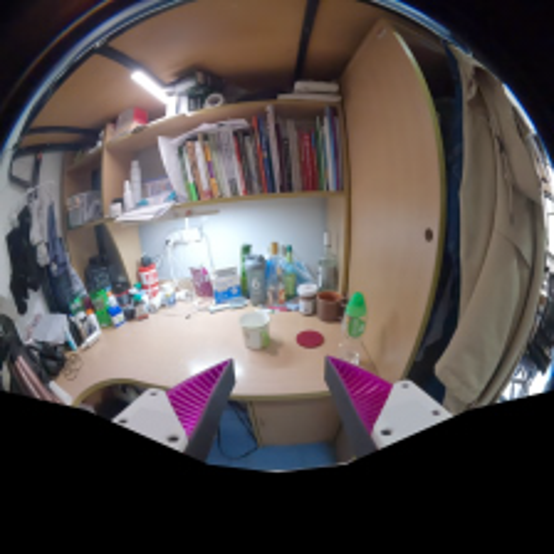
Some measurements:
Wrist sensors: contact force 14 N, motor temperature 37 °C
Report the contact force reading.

The contact force is 14 N.

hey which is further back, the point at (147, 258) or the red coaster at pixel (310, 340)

the point at (147, 258)

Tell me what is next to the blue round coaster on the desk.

The round coaster is red, not blue, and a light-coloured cup stands to its left.

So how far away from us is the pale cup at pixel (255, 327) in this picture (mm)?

about 633 mm

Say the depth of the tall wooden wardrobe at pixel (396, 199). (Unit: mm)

about 407 mm

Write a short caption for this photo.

Cluttered wooden desk beneath a bookshelf

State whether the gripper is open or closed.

Open

